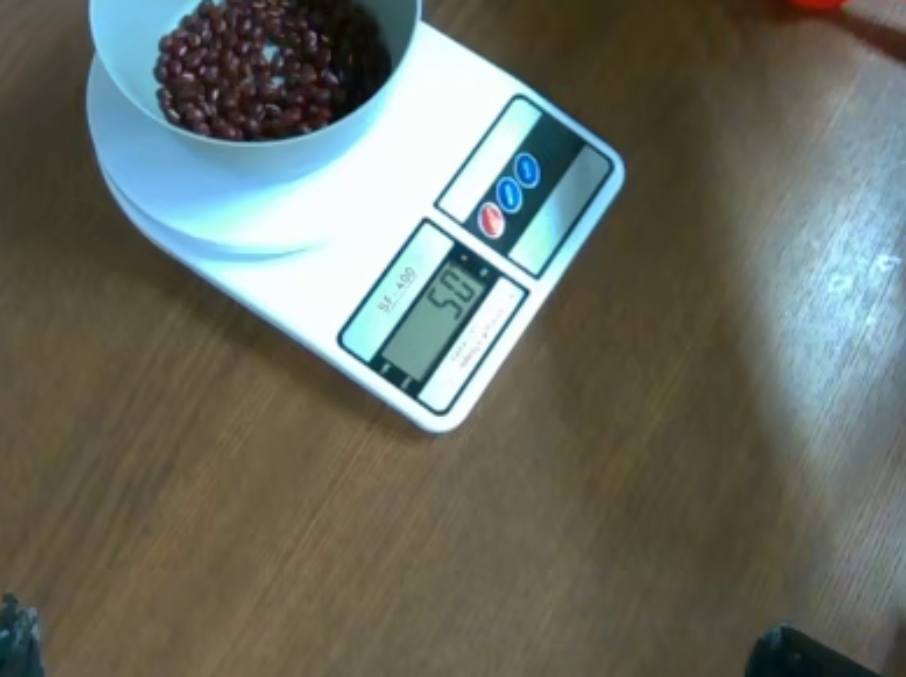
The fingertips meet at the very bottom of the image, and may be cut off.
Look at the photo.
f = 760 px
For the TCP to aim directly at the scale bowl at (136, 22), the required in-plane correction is 4.1 in left and 2.9 in up.
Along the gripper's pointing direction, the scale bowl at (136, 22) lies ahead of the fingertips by 10.1 in.
